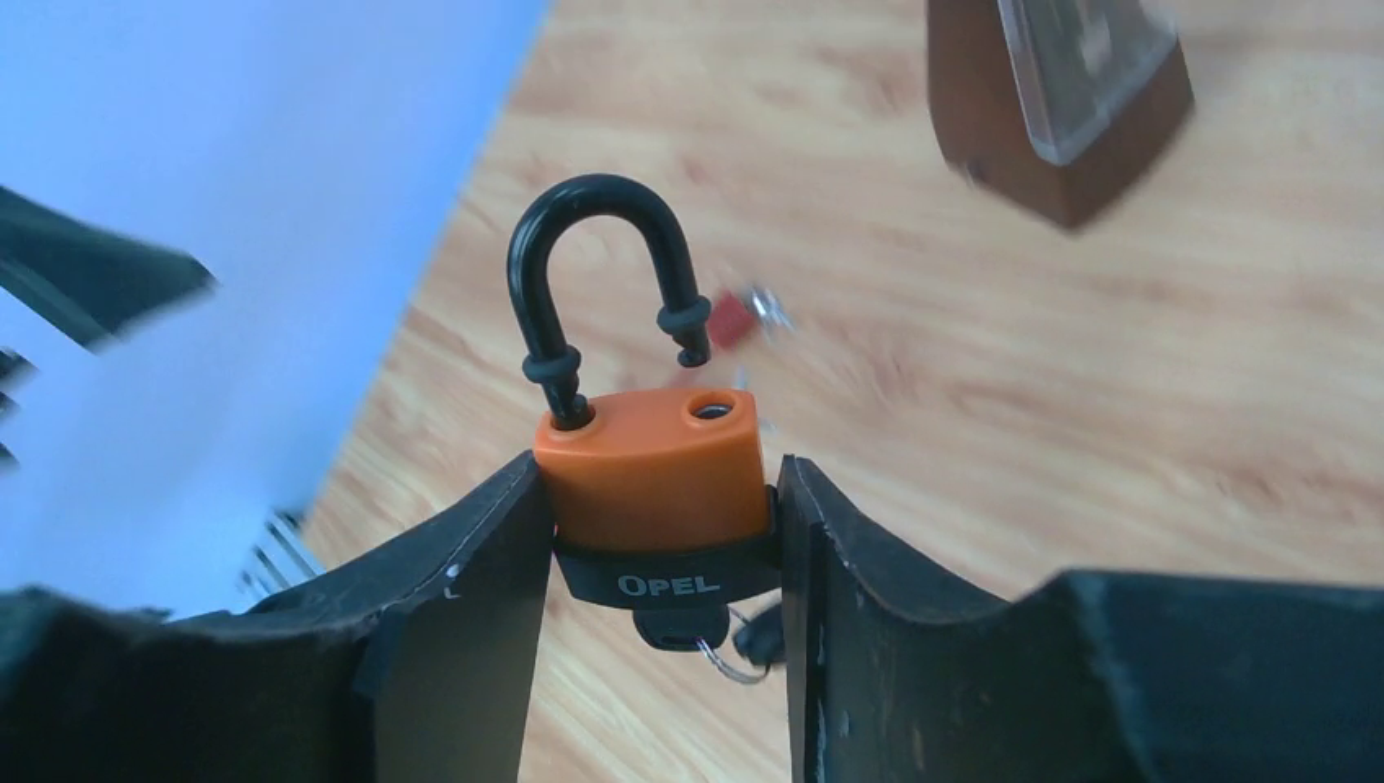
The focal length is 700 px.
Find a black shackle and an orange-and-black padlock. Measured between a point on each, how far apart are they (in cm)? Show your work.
Black shackle: pixel (593, 194), depth ≈ 11.1 cm
Orange-and-black padlock: pixel (647, 455), depth ≈ 12.2 cm
Gap in the image plane ≈ 4.3 cm
Depth gap = 12.2 − 11.1 = 1.1 cm
Straight-line distance = √(gap in the image plane² + depth gap²) = √(4.3² + 1.1²) = 4.4 cm
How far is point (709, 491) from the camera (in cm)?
12.5
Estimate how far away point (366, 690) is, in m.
0.062
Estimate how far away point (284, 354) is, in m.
0.706
